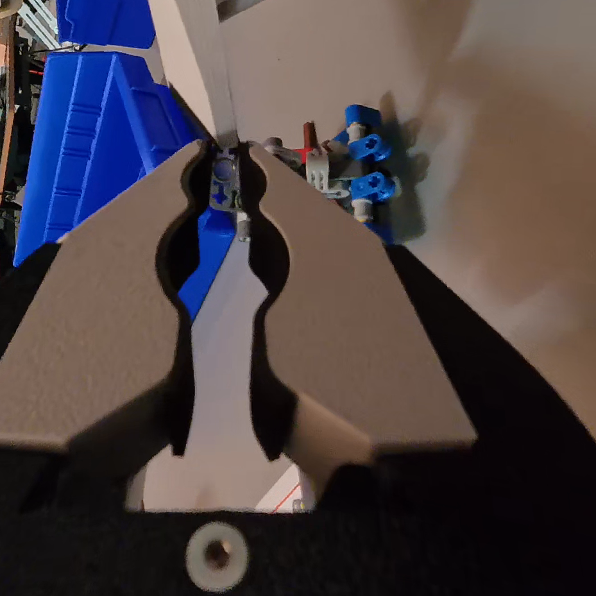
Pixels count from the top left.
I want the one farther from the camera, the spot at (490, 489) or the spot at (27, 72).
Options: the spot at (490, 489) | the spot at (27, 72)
the spot at (27, 72)

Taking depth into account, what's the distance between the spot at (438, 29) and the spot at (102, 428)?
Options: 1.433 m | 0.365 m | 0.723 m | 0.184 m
0.184 m

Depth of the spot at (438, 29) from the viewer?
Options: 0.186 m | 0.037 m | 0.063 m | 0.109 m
0.186 m

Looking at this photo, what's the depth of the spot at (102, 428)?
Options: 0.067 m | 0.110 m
0.067 m

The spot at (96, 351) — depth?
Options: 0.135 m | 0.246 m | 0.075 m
0.075 m

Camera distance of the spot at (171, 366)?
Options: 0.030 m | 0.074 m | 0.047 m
0.074 m

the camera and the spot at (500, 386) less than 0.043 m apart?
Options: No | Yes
No

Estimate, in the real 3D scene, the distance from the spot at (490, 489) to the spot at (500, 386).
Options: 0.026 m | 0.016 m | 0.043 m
0.016 m

